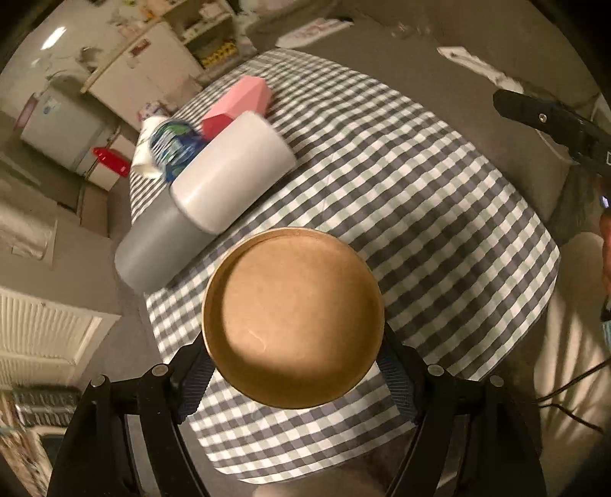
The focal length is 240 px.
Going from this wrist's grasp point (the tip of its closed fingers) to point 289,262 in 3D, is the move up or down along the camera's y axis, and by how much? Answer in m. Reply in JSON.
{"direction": "up", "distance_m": 0.035}

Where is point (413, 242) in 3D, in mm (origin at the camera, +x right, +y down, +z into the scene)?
(89, -14, 164)

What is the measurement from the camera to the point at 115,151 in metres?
1.261

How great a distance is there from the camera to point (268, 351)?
9.1 centimetres

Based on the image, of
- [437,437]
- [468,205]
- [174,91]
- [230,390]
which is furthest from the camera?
[174,91]

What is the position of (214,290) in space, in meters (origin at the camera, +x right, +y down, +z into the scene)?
(-0.035, 0.012, 0.095)

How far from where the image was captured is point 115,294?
103.3cm

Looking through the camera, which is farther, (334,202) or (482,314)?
(334,202)

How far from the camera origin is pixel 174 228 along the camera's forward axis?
0.176m

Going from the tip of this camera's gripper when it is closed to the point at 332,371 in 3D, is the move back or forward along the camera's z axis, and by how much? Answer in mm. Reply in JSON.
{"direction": "back", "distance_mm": 44}

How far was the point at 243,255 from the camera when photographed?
9.7 cm

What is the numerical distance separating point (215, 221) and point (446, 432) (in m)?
0.201

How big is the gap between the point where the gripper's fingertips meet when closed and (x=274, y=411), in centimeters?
9.4

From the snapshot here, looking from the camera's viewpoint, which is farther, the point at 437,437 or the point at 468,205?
the point at 468,205

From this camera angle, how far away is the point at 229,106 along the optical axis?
0.200 meters

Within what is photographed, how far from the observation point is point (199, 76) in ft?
4.274

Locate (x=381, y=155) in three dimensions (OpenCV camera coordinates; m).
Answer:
(0.078, -0.098, 0.191)

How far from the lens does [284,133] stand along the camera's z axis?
0.239m

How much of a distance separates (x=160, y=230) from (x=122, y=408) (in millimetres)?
152

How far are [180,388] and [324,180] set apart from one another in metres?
0.193

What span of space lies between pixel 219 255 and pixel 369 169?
0.532ft

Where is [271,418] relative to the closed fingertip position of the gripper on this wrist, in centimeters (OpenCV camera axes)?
(-2.0, 9.3, 3.1)

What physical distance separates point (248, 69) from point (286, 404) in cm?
49.6

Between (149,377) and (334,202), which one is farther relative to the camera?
(334,202)

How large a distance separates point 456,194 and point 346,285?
0.149 metres

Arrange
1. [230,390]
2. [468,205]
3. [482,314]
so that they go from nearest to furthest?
[482,314], [468,205], [230,390]

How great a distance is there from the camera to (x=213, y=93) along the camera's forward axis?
33.3 centimetres
